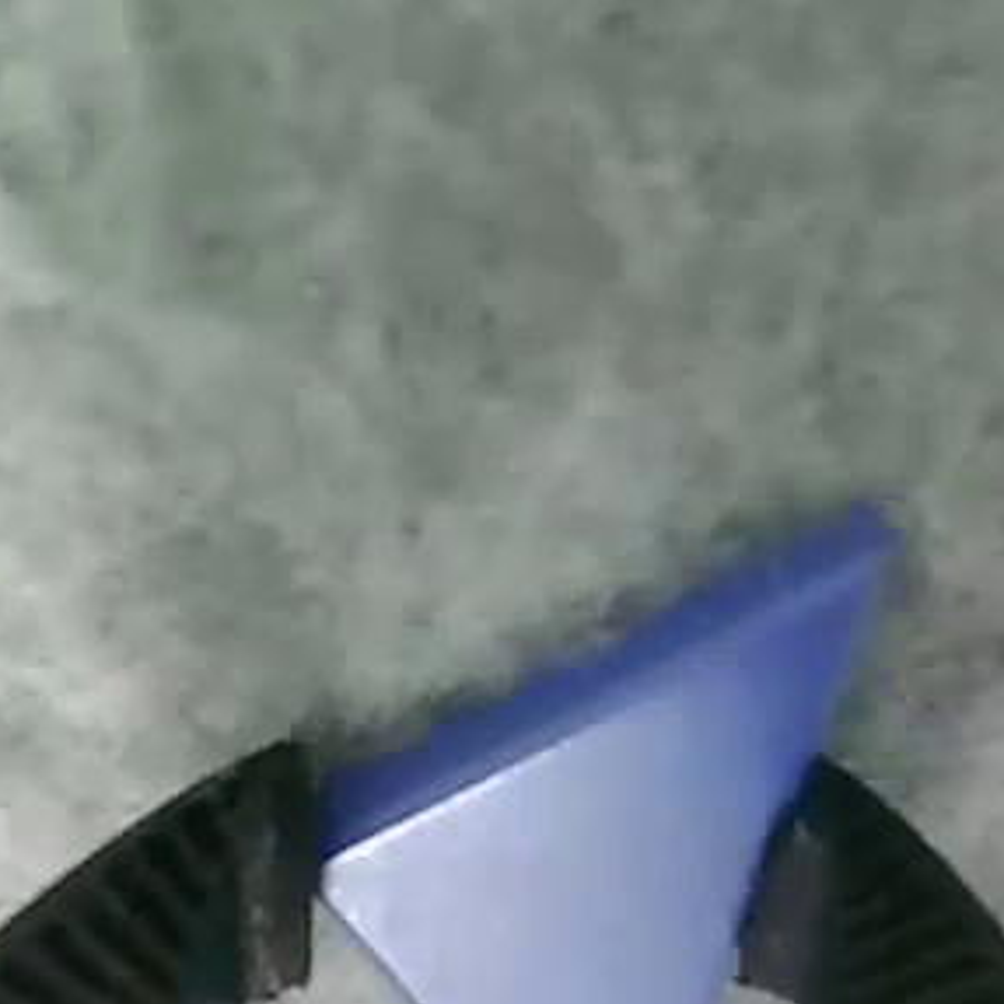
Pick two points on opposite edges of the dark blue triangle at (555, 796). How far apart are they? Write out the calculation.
Physical span ≈ 2.7 cm
Edge pixels: (417, 742), (762, 877)
Span in the image = sqrt((762 - 417)^2 + (877 - 742)^2) = 370 px
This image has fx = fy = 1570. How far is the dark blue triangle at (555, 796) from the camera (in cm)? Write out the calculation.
Depth = focal length * physical span / span in the image = 1570 * 2.7 / 370 = 11.5 cm
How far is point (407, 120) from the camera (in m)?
0.098
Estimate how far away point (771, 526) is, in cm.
11.0
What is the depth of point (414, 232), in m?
0.102
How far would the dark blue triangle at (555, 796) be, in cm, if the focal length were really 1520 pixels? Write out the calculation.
Depth = focal length * physical span / span in the image = 1520 * 2.7 / 370 = 11.1 cm
